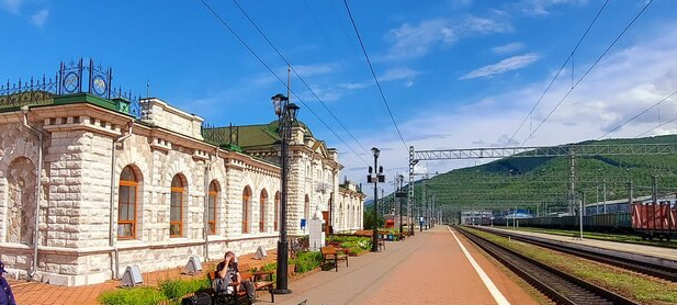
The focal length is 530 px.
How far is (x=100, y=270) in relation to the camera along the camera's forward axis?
40.2 feet

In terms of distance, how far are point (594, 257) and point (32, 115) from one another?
26134 millimetres

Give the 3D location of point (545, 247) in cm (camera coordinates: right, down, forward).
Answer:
(1399, 658, 3832)

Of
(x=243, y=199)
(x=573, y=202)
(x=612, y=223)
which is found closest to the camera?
(x=243, y=199)

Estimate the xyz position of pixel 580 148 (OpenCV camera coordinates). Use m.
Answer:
(22.45, -0.25, 53.44)

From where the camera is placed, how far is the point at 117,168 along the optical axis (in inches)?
522

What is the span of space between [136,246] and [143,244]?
13.8 inches

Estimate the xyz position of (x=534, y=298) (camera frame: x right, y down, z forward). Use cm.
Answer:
(474, 361, 1360)

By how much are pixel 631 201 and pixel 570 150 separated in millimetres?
7100

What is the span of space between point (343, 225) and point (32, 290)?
35.4 m

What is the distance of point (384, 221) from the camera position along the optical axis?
2769 inches

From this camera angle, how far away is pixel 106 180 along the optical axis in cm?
1245

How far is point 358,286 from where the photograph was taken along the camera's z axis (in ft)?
45.2

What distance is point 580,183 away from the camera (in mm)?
74741

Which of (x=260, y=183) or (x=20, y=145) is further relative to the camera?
(x=260, y=183)

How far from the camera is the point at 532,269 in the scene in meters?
21.6

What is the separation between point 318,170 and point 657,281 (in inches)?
749

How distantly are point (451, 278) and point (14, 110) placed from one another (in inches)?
526

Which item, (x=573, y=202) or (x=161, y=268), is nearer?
(x=161, y=268)

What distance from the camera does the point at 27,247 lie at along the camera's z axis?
12.1 m

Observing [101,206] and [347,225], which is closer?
[101,206]

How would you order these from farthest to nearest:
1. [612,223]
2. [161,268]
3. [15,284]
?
[612,223]
[161,268]
[15,284]

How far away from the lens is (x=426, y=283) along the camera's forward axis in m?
15.1
